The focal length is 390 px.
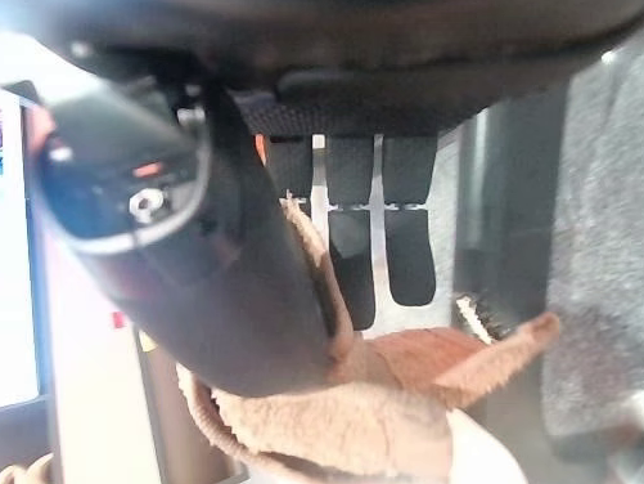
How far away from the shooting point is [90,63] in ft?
0.170

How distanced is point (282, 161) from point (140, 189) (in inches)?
2.68

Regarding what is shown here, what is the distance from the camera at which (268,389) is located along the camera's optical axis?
0.300 ft

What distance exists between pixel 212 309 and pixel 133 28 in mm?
42

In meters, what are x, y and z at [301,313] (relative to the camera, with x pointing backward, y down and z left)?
(-0.080, 0.015, 0.004)

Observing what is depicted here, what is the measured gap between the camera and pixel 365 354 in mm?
120

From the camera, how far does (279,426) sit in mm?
116

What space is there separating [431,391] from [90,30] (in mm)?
121

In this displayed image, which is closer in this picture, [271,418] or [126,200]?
[126,200]

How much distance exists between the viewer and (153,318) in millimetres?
63

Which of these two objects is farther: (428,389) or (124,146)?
(428,389)

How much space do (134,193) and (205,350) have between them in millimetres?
33

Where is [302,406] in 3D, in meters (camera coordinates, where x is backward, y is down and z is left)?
(-0.113, 0.048, 0.006)

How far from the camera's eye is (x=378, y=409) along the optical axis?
4.38 inches

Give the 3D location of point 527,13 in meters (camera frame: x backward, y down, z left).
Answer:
(-0.046, -0.027, -0.024)

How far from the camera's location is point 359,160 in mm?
118

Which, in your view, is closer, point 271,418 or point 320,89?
point 320,89

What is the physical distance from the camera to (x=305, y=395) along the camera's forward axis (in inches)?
4.38

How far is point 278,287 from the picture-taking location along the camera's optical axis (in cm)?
7.1

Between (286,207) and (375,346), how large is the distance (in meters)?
0.070

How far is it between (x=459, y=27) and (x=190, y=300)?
0.175 feet
